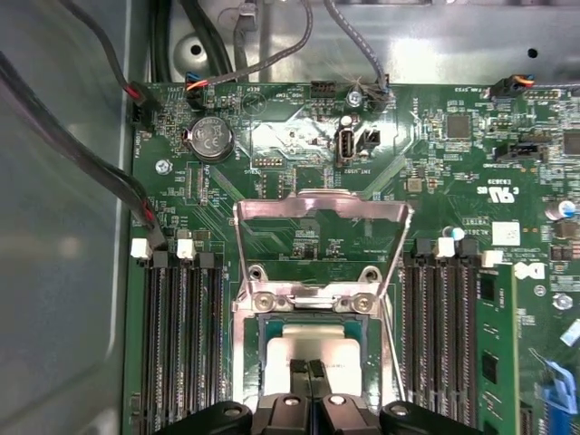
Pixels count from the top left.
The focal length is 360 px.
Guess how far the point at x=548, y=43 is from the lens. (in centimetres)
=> 19.5 cm
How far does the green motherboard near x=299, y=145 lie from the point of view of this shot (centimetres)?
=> 17.8 cm
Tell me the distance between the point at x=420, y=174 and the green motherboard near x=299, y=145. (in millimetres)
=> 62 mm
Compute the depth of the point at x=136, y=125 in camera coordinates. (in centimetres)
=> 17.5 cm
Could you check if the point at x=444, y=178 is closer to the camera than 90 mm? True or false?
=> False
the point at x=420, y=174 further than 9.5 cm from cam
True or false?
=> True
